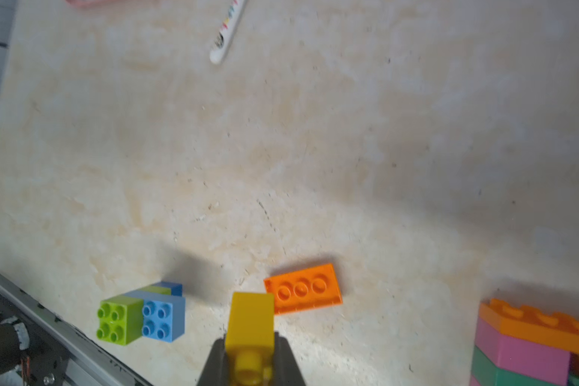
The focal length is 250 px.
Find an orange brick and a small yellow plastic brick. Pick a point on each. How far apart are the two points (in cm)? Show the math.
Orange brick: at (306, 289), depth ≈ 22.2 cm
Small yellow plastic brick: at (251, 325), depth ≈ 8.3 cm
Offset across the image ≈ 6.0 cm
Depth offset = 22.2 - 8.3 = 13.9 cm
Total distance = sqrt(offset across the image^2 + depth offset^2) = sqrt(6.0^2 + 13.9^2) = 15.1 cm
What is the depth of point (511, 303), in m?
0.178
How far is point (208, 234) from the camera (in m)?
0.272
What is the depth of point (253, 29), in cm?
26.5
